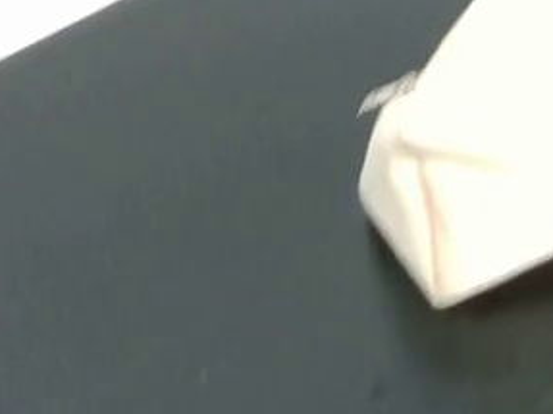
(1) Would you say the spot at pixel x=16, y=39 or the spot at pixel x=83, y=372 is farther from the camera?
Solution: the spot at pixel x=16, y=39
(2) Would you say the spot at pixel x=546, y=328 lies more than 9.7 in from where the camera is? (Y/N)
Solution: Y
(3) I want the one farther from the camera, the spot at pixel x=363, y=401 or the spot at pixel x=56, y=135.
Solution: the spot at pixel x=56, y=135
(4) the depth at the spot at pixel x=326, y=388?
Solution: 17.4 in
